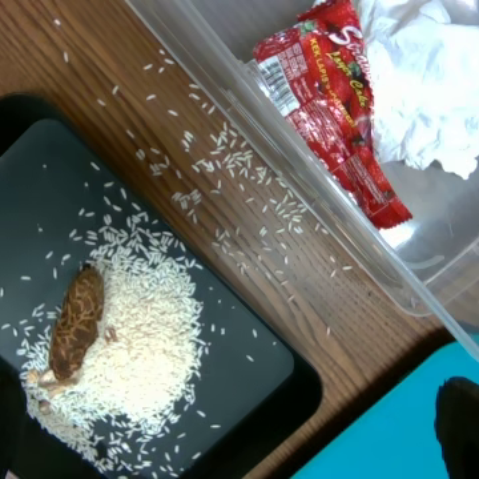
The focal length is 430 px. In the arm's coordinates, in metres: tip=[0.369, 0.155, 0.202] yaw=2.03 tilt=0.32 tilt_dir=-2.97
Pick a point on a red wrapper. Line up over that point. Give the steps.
Red wrapper: at (313, 60)
Spot straight below the gripper: (204, 245)
Offset right in the picture ~ 0.060 m
Offset up in the picture ~ 0.113 m
Picture right, in the arm's axes = (cos(yaw), sin(yaw)) = (cos(2.03), sin(2.03)) = (-0.443, 0.896)
Picture up, in the arm's axes = (-sin(yaw), cos(yaw)) = (-0.896, -0.443)
Move = offset right * picture right + offset up * picture up = 0.060 * (-0.443, 0.896) + 0.113 * (-0.896, -0.443) = (-0.128, 0.004) m
Goal = tip + move = (0.369, 0.155) + (-0.128, 0.004) = (0.241, 0.159) m
Length of the move = sqrt((-0.128)**2 + 0.004**2) = 0.128 m
Lined up to begin with (within 0.02 m)? 0.128 >= 0.02, so no
